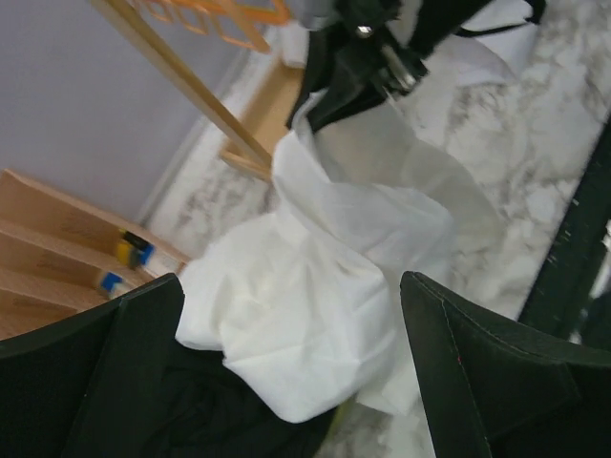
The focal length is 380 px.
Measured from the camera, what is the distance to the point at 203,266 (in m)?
0.464

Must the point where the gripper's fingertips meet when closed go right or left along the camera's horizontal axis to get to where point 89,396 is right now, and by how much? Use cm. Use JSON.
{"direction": "left", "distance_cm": 4.3}

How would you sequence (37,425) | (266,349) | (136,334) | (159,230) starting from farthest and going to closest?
(159,230) > (266,349) > (136,334) > (37,425)

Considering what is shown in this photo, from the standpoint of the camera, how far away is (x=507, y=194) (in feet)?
1.840

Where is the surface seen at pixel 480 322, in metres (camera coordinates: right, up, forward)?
(0.042, -0.022, 0.091)

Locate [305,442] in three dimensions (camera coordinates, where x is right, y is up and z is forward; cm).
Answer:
(-0.3, -21.5, 38.3)

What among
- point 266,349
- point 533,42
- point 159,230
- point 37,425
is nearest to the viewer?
point 37,425

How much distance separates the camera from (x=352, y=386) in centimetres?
34.3

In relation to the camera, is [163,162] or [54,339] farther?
[163,162]

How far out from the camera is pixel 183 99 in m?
0.814

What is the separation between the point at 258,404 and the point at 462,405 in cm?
37.5

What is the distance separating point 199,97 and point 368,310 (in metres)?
0.369

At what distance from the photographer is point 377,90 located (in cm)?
25.0

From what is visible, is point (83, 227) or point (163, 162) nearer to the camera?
point (83, 227)

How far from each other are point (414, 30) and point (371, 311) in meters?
0.228

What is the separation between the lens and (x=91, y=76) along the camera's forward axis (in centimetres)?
64.7

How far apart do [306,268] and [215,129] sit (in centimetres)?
53.0

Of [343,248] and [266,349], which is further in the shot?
[266,349]

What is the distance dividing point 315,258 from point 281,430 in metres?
0.191

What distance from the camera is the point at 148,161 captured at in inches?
31.76

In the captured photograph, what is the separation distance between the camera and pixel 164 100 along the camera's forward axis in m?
0.779

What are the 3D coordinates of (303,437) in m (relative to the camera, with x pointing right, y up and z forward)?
(-0.006, -0.212, 0.387)

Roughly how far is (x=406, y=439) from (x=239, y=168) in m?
0.548

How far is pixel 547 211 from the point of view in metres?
0.535

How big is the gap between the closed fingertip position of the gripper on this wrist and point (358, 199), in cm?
15.9

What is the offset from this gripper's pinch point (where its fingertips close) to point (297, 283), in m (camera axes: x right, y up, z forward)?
(-0.005, -0.034, 0.245)

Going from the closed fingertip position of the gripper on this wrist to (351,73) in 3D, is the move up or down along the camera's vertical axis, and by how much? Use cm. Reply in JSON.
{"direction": "up", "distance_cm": 11.0}
